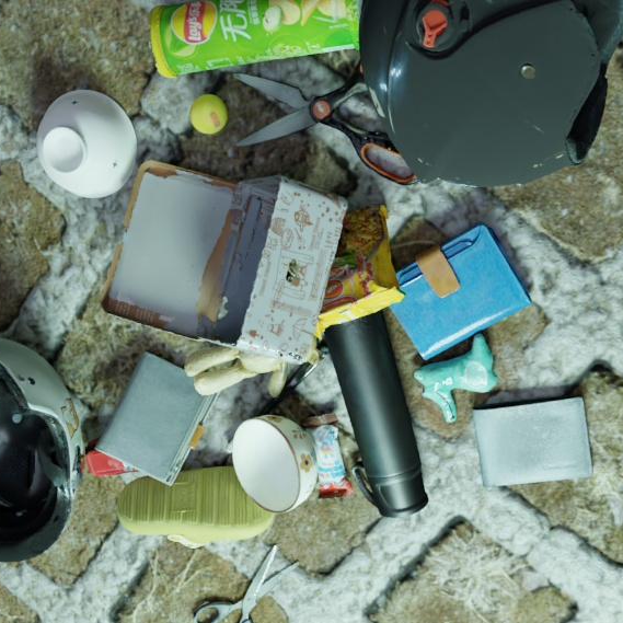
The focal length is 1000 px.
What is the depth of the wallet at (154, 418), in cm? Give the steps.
Endpoints: (181, 367), (129, 468)
Real span ~ 13.3 cm
Span in pixels = sqrt((181 - 129)**2 + (468 - 367)**2) = 114 px
Depth = focal length * real span / span in pixels = 1000 * 13.3 / 114 = 116.7 cm
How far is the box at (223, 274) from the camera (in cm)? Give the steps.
Endpoints: (124, 220), (329, 276)
Real span ~ 22.4 cm
Span in pixels = sqrt((329 - 124)**2 + (276 - 220)**2) = 213 px
Depth = focal length * real span / span in pixels = 1000 * 22.4 / 213 = 105.2 cm
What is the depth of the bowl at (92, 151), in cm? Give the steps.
Endpoints: (86, 89), (86, 198)
Real span ~ 11.8 cm
Span in pixels = 198 - 89 = 109 px
Depth = focal length * real span / span in pixels = 1000 * 11.8 / 109 = 108.3 cm
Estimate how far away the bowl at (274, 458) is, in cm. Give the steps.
Endpoints: (274, 415), (274, 513)
Real span ~ 11.2 cm
Span in pixels = 513 - 415 = 98 px
Depth = focal length * real span / span in pixels = 1000 * 11.2 / 98 = 114.3 cm
